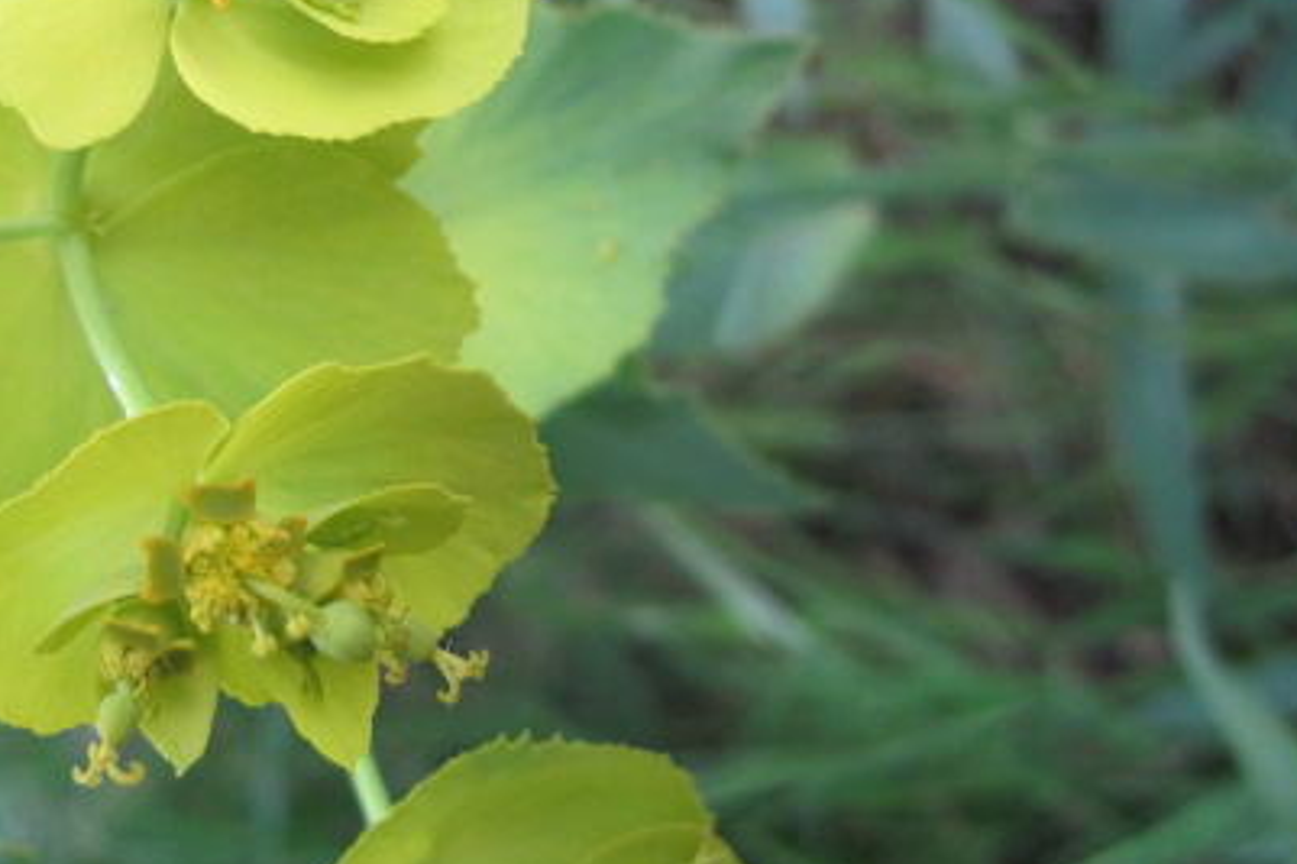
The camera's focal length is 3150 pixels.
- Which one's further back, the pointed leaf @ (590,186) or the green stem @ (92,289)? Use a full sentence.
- Between the pointed leaf @ (590,186) and the green stem @ (92,289), the greater distance from the camera belongs to the pointed leaf.
